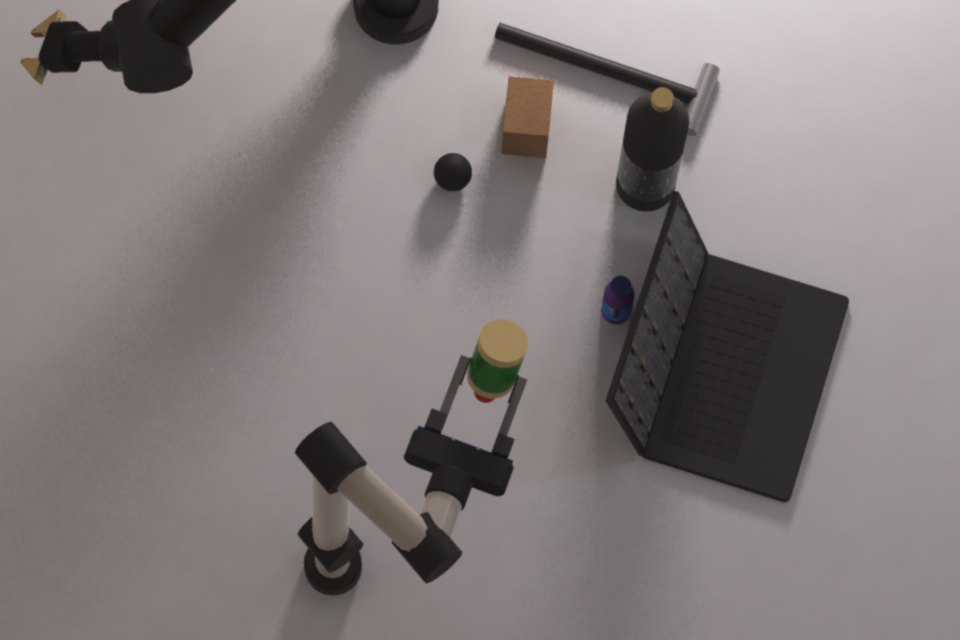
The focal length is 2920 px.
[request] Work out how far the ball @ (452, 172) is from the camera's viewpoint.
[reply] approx. 4.25 meters
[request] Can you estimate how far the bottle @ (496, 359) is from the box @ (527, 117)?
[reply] approx. 0.60 meters
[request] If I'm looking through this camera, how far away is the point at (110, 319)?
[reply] approx. 4.22 meters
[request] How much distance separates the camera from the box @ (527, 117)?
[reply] approx. 4.25 meters
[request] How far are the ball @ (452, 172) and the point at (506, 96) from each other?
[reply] approx. 0.14 meters
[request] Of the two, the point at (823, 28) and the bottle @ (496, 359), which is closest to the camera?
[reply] the bottle @ (496, 359)
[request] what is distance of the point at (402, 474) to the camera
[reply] approx. 4.15 meters
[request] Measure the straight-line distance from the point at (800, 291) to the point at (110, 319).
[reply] approx. 1.00 meters
